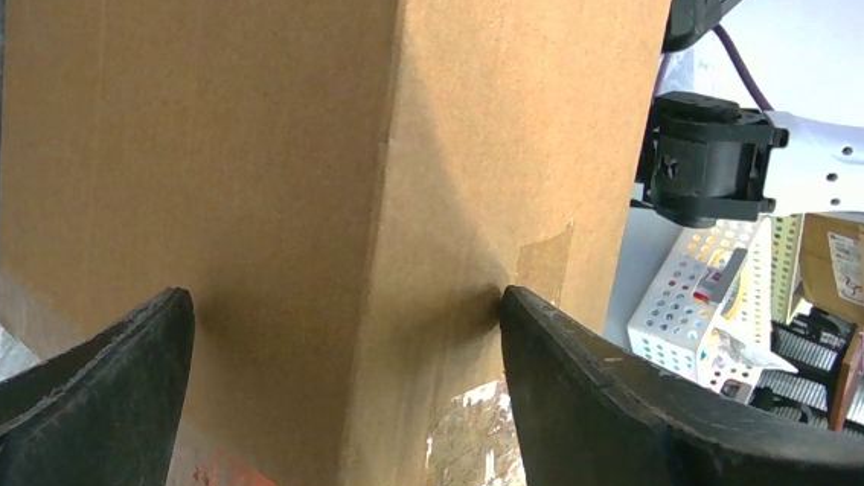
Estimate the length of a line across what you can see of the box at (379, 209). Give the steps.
Real size: about 21.1 cm
Edge pixels: (0, 195), (625, 219)
Size in pixels = sqrt((625 - 0)^2 + (219 - 195)^2) = 625 px
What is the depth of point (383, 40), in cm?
10.8
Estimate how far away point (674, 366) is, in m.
0.72
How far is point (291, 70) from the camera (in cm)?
12.2
